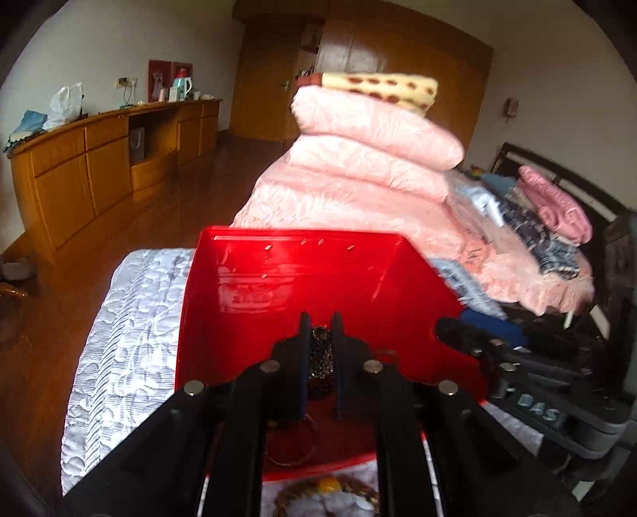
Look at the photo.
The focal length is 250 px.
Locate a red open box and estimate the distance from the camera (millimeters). (303, 278), 303 millimetres
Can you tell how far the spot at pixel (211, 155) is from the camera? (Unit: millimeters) roughly 2372 millimetres
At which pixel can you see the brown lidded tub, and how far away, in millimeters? not found
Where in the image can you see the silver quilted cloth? (126, 338)
